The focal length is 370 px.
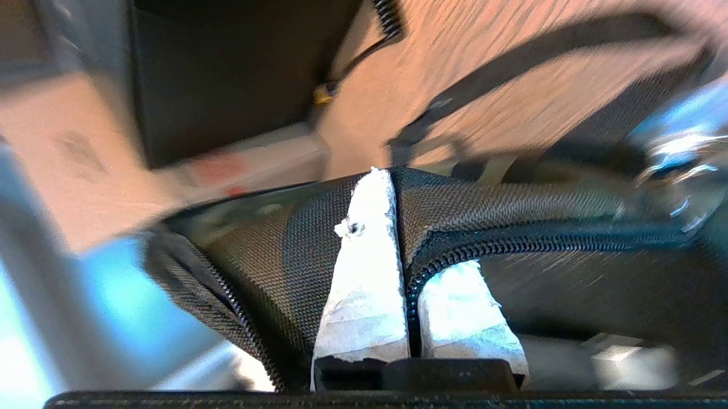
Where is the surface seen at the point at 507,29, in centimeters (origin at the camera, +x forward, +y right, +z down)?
(32.0, 12.3, -15.6)

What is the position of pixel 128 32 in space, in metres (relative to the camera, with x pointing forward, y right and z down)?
(0.270, -0.175, -0.130)

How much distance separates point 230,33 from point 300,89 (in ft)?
0.52

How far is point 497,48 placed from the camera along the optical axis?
0.33 m

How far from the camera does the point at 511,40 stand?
0.32 m

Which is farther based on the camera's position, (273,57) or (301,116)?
(301,116)

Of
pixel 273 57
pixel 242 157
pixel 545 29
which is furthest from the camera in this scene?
pixel 242 157

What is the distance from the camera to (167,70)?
0.32 metres

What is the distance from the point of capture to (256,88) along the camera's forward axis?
421 millimetres

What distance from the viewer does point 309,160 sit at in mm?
572

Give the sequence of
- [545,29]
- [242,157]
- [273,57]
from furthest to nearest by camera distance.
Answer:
[242,157]
[273,57]
[545,29]

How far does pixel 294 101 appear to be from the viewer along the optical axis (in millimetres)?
498

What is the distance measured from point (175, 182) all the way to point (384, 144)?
0.887 feet

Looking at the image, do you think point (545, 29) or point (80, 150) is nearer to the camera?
point (545, 29)

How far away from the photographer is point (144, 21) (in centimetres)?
26.7

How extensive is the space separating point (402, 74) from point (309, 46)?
0.11 meters

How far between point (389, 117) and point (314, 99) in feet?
0.44

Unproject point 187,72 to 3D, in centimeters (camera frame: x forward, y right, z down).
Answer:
(33.4, -16.3, -12.4)

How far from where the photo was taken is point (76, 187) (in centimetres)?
42.7

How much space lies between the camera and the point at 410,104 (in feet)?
1.41

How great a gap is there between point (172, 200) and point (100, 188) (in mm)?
79

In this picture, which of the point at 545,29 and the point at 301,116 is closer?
the point at 545,29

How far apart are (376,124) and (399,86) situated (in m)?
0.07
